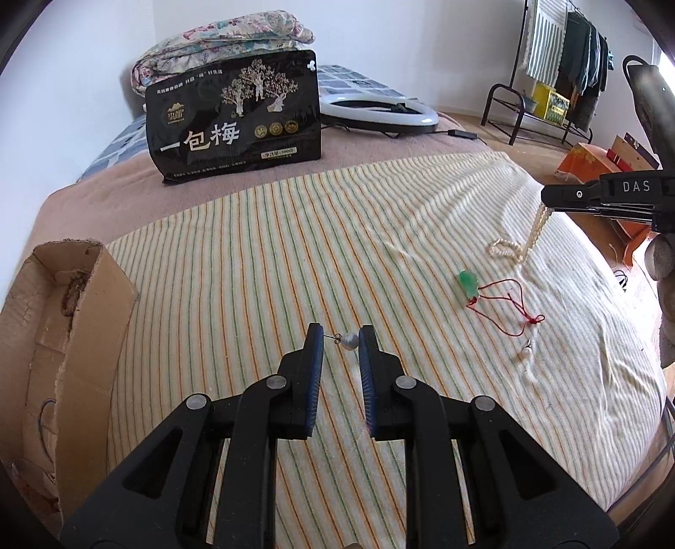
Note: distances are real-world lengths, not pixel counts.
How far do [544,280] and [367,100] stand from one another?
53.4 centimetres

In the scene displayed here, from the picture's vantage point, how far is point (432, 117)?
0.405 meters

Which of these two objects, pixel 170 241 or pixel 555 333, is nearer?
pixel 555 333

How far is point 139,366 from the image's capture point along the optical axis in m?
0.148

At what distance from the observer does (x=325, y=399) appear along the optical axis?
14.9 cm

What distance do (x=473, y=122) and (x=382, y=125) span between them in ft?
5.642

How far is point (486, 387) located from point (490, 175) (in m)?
0.310

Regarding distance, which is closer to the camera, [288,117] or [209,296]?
[209,296]

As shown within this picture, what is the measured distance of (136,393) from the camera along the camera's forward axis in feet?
0.441

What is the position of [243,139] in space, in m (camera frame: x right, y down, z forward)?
(-0.121, -0.172, 0.286)

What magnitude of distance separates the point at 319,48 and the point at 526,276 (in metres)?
1.613

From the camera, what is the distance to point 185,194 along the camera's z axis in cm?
28.1

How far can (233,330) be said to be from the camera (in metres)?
0.174

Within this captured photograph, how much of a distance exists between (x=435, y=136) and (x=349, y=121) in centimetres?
16.5

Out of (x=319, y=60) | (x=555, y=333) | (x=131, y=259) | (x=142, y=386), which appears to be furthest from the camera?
(x=319, y=60)

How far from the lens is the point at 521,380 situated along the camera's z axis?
0.497 feet

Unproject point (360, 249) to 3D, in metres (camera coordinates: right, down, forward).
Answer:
(0.020, -0.022, 0.225)

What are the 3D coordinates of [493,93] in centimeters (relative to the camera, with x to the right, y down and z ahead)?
(117.7, -134.4, 133.5)

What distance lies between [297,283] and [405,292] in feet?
0.276

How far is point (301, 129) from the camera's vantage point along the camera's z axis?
29.3 centimetres

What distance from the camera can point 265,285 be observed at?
0.200m

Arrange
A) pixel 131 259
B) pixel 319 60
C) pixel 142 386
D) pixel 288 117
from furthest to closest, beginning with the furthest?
pixel 319 60, pixel 288 117, pixel 131 259, pixel 142 386

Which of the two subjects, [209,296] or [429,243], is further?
[429,243]
